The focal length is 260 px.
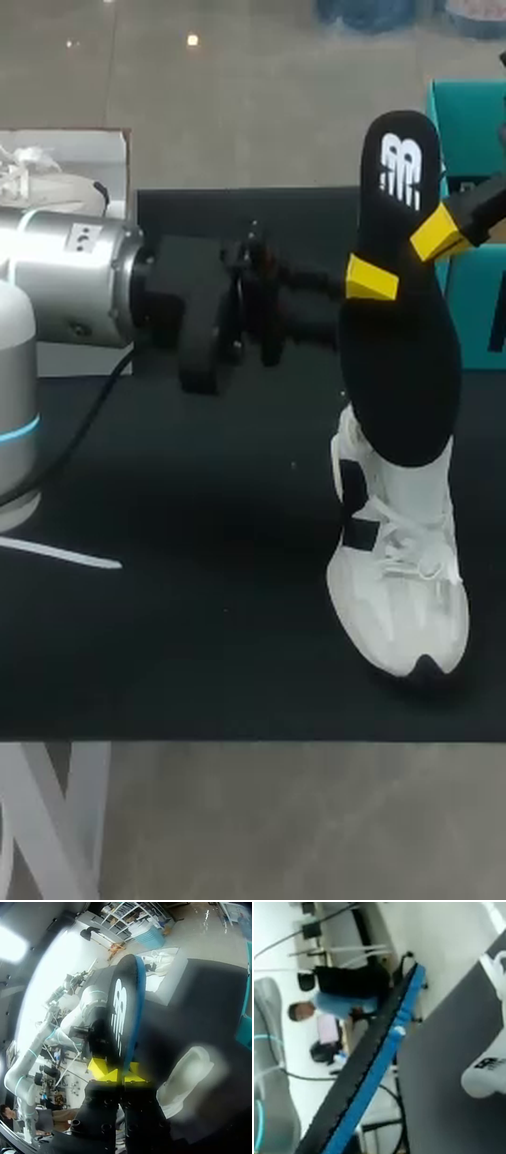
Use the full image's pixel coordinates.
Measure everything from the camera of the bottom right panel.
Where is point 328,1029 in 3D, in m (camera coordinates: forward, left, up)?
(3.008, 0.603, -0.013)

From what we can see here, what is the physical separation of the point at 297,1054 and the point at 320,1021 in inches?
20.82

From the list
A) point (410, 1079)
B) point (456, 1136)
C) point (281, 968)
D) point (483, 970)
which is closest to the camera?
point (483, 970)

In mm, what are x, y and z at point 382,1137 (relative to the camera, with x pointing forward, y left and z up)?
(3040, -79, -1358)

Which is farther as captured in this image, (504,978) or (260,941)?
(260,941)

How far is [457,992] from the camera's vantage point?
46.5cm

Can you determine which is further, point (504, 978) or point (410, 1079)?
point (410, 1079)

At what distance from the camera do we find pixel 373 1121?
120.62 inches

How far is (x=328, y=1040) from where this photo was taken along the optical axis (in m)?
2.97

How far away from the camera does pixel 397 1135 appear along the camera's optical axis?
10.120 ft

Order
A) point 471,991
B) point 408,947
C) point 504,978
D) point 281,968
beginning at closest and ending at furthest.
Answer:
point 504,978 → point 471,991 → point 408,947 → point 281,968

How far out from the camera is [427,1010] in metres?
2.37

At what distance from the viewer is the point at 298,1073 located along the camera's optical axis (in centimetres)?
305.5

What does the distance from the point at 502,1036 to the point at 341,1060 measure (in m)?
2.88

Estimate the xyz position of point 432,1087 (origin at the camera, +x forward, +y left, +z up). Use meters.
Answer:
(0.631, -0.136, -0.145)

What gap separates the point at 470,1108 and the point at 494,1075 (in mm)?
342

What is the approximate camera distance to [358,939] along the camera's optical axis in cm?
390.6

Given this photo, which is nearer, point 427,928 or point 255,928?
point 427,928

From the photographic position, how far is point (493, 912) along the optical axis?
4.087 ft

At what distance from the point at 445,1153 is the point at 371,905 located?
3452 millimetres

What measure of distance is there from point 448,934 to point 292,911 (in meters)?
2.94

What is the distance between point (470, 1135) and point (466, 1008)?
9.28 inches

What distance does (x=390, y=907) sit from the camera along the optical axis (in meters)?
2.71
